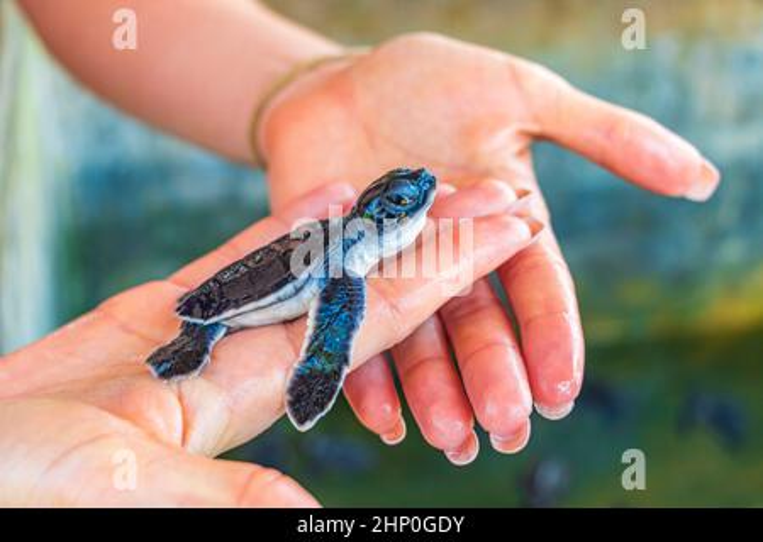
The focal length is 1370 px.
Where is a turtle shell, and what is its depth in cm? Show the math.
Pixel: (250, 280)
Endpoints: (180, 317), (326, 234)
Apparent size = sqrt((326 - 180)^2 + (317 - 234)^2) = 168 px
Physical size: about 4.6 cm
Distance = focal length * physical size / apparent size = 1370 * 4.6 / 168 = 37.5 cm
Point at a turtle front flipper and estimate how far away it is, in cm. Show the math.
Pixel: (326, 349)
Endpoints: (299, 429), (350, 276)
Apparent size = sqrt((350 - 299)^2 + (429 - 276)^2) = 161 px
Physical size: about 4.2 cm
Distance = focal length * physical size / apparent size = 1370 * 4.2 / 161 = 35.7 cm
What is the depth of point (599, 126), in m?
0.446
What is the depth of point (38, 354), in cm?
36.9
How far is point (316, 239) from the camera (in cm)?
39.2
